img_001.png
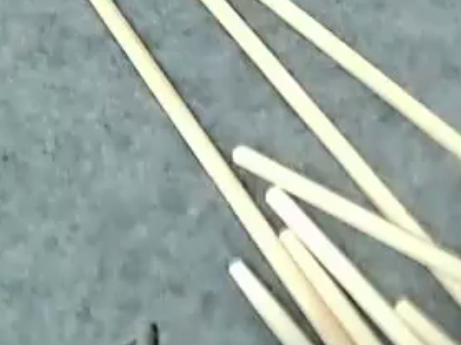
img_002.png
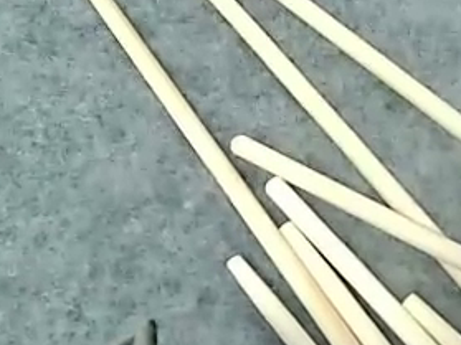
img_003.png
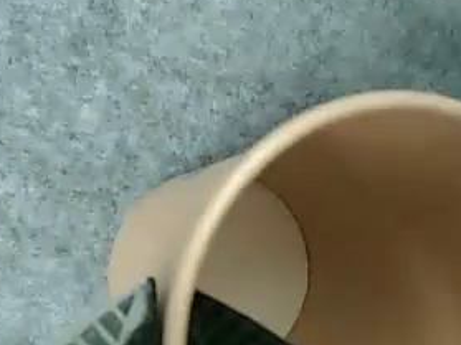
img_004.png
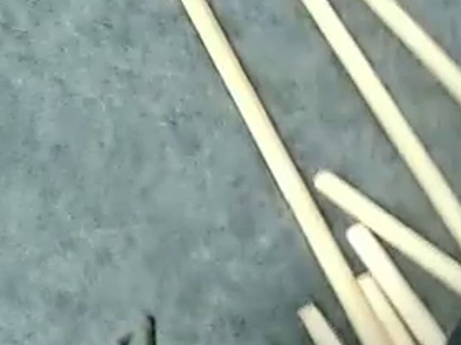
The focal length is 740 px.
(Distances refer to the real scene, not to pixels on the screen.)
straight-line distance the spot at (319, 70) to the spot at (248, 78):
2cm.
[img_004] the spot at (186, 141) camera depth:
19cm.
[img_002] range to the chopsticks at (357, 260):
18cm.
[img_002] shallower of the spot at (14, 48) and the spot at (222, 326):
The spot at (222, 326).
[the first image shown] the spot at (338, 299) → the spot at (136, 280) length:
5cm.
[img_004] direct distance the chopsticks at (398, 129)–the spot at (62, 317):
9cm.
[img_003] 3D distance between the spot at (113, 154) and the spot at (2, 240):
4cm.
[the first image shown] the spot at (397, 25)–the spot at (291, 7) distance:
3cm.
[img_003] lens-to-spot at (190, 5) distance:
18cm.
